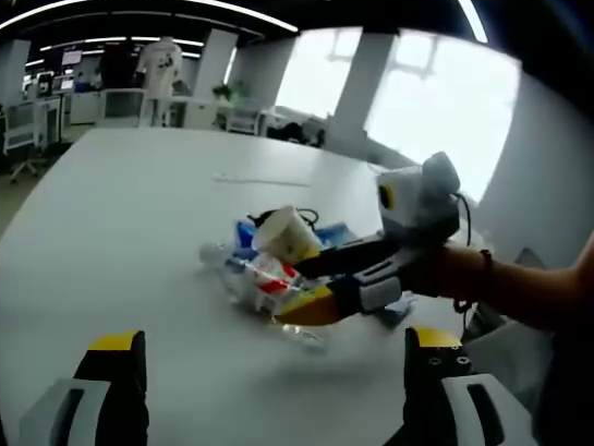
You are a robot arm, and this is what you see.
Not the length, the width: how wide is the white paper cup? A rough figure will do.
Roughly 5 cm.
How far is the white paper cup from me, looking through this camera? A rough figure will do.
The white paper cup sits about 25 cm away.
